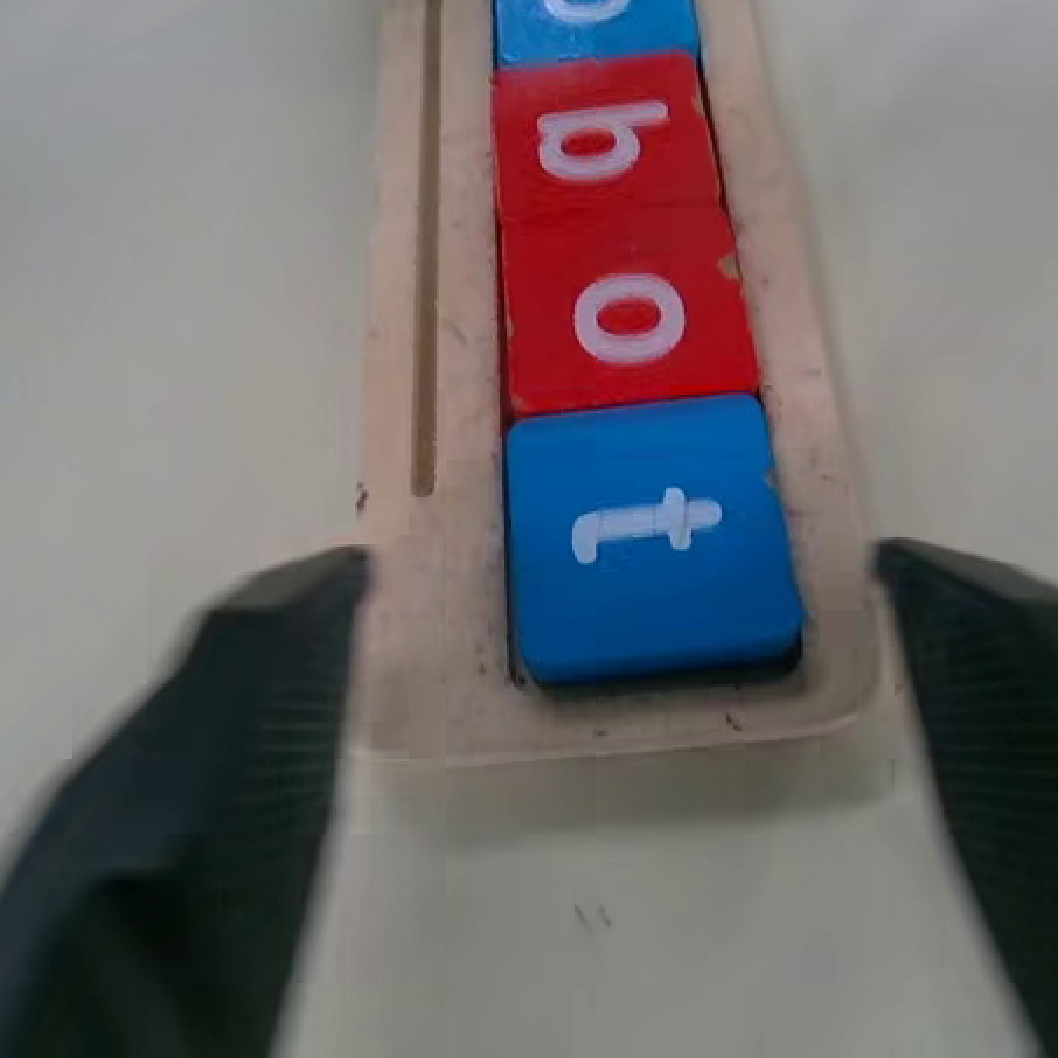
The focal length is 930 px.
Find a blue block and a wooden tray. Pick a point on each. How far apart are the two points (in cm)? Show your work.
Blue block: pixel (650, 561), depth ≈ 10.0 cm
Wooden tray: pixel (437, 694), depth ≈ 10.3 cm
Gap across the image ≈ 2.8 cm
Depth gap = 10.3 - 10.0 = 0.3 cm
Total distance = √(gap across the image² + depth gap²) = √(2.8² + 0.3²) = 2.8 cm
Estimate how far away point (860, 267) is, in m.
0.138
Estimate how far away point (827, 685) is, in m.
0.101
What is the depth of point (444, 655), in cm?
10.5
